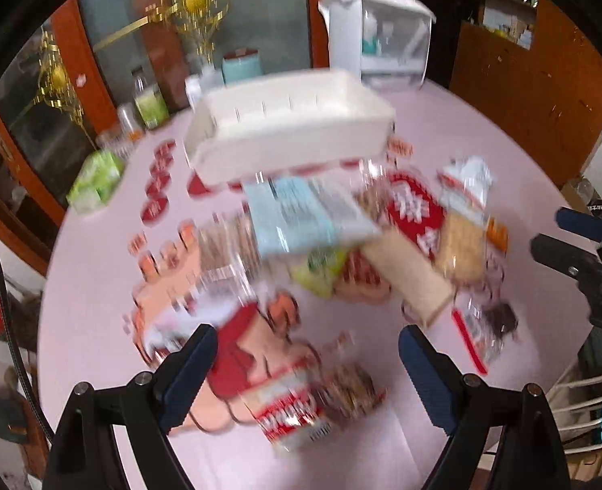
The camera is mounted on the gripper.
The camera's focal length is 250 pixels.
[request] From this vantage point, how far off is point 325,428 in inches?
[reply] 6.8 in
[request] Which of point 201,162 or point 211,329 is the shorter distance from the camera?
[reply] point 211,329
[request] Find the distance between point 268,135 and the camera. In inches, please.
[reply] 12.0 in
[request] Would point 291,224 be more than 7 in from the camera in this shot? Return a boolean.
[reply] true
